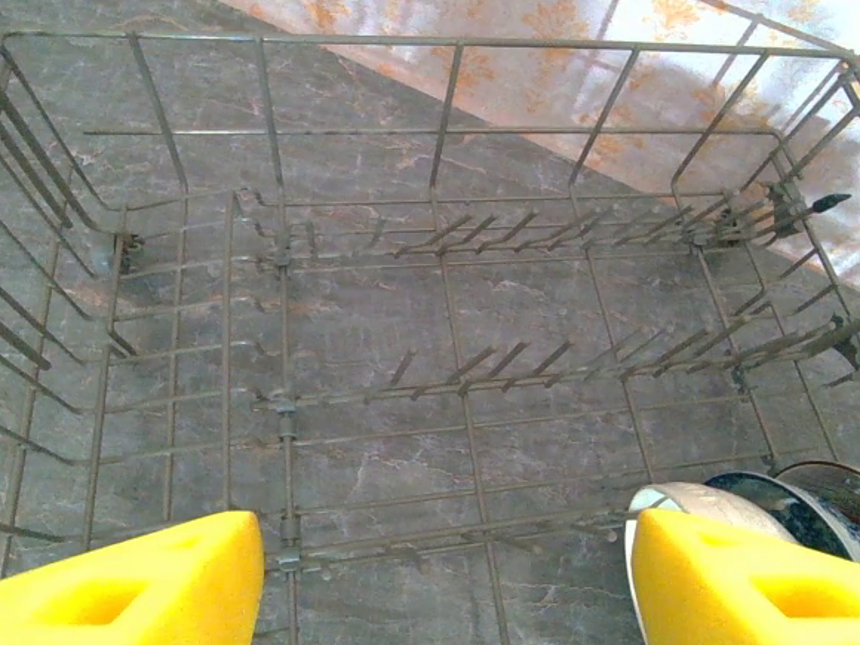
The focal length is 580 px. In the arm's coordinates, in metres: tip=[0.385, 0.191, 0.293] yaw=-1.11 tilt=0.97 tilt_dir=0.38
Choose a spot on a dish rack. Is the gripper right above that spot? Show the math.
Dish rack: pixel (197, 350)
Spot straight below the gripper: (385, 614)
Gap right in the image: about -0.134 m
Gap up in the image: about 0.157 m
Image right, in the arm's axes = (cos(yaw), sin(yaw)) = (cos(-1.11), sin(-1.11)) = (0.445, -0.896)
Image up, in the arm's axes = (-sin(yaw), cos(yaw)) = (0.896, 0.445)
Move = gap right * image right + gap up * image up = -0.134 * (0.445, -0.896) + 0.157 * (0.896, 0.445) = (0.081, 0.190) m
Goal = tip + move = (0.385, 0.191) + (0.081, 0.190) = (0.466, 0.381) m
Length of the move = sqrt(0.081^2 + 0.190^2) = 0.207 m
Lined up (within 0.02 m)? 0.207 >= 0.02, so no
